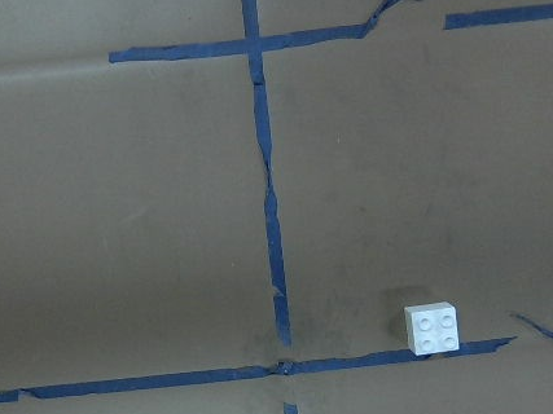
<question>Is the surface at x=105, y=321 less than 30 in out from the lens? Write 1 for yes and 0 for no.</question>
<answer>1</answer>
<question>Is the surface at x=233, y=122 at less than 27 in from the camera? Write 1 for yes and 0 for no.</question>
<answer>1</answer>
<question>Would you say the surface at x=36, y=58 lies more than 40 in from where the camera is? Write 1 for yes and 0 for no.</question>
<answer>0</answer>
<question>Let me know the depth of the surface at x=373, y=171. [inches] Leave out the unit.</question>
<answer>17.4</answer>
